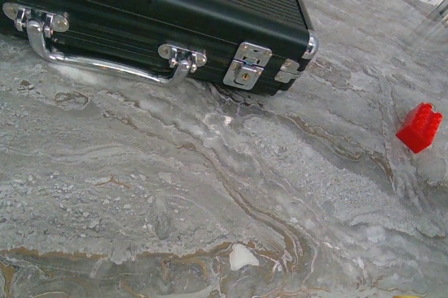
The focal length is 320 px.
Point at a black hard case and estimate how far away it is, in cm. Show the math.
Location: (165, 24)
Endpoints: (31, 47), (318, 47)
Span in pixels = 318 − 31 = 287 px
Actual span ≈ 20.5 cm
Distance from the camera = focal length × actual span / span in pixels = 320 × 20.5 / 287 = 22.9 cm
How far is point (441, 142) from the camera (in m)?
0.392
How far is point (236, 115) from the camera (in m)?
0.275
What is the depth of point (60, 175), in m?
0.194
